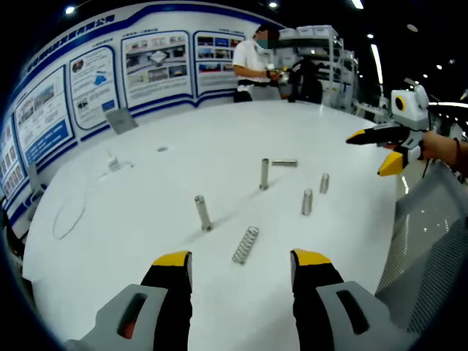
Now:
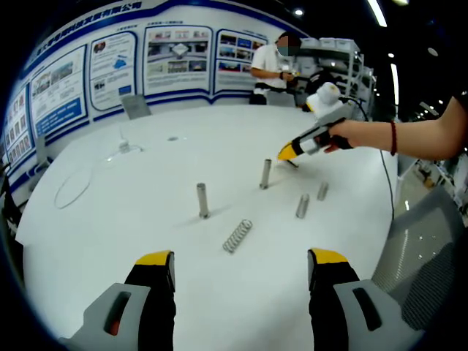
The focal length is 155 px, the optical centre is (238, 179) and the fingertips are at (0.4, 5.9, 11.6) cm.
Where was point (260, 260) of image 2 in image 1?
[273, 267]
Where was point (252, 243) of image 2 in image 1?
[262, 249]
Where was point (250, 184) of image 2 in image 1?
[249, 187]
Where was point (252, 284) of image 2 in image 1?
[268, 292]
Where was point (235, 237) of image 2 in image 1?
[243, 247]
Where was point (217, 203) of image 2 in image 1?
[219, 213]
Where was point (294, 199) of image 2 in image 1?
[297, 197]
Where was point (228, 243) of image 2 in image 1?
[237, 255]
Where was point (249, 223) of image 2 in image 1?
[256, 229]
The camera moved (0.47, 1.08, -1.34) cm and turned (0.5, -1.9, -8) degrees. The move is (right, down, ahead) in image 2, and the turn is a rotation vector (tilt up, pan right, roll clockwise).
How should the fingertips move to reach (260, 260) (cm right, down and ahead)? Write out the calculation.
In image 1: (273, 267)
Lens distortion: too large to triangulate
Depth by eye: about 17.2 cm
Right of the camera: about 2.8 cm
Down from the camera: about 10.1 cm
From the fingertips = (right, down, depth) - fingertips = (2.8, 10.1, 17.2) - (0.4, 5.9, 11.6) = (2.4, 4.2, 5.6) cm
Is that point where the fingertips would close? no
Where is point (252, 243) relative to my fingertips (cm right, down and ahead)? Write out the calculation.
In image 1: (262, 249)
Lens distortion: too large to triangulate
Depth by eye: about 19.4 cm
Right of the camera: about 1.9 cm
Down from the camera: about 8.5 cm
From the fingertips = (right, down, depth) - fingertips = (1.9, 8.5, 19.4) - (0.4, 5.9, 11.6) = (1.5, 2.6, 7.8) cm
Is that point where the fingertips would close? no
